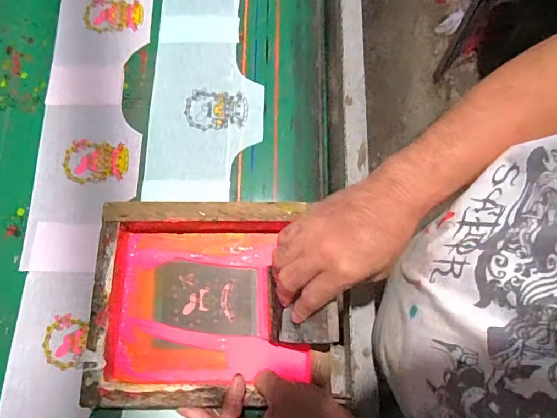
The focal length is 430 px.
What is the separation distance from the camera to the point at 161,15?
625 millimetres

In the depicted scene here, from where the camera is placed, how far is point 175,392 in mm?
442

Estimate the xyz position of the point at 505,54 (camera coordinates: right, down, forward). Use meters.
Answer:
(0.853, -0.580, 1.670)

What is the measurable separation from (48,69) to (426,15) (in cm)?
148.6

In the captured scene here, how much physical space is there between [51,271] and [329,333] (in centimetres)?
34.6

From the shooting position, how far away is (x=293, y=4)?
67.4cm

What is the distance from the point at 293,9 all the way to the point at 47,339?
571 millimetres

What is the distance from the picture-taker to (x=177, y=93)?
0.591m

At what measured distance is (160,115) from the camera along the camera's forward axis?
22.75 inches

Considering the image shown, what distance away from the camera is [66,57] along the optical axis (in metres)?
0.598

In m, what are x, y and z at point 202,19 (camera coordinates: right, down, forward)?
(-0.111, -0.273, 0.628)

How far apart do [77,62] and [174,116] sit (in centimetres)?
16.1

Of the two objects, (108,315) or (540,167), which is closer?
(540,167)

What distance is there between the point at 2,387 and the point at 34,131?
0.322m

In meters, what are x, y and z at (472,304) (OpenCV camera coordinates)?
(0.154, 0.076, 0.346)

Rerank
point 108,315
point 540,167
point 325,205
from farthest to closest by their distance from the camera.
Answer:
1. point 108,315
2. point 325,205
3. point 540,167

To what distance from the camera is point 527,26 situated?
1605 mm

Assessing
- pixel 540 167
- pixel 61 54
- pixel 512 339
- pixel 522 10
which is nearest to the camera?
pixel 512 339

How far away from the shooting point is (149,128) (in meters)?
0.572

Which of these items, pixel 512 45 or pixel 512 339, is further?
pixel 512 45

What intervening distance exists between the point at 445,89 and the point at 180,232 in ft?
4.597

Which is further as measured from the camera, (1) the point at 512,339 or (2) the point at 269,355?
(2) the point at 269,355

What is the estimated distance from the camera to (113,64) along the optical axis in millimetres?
607
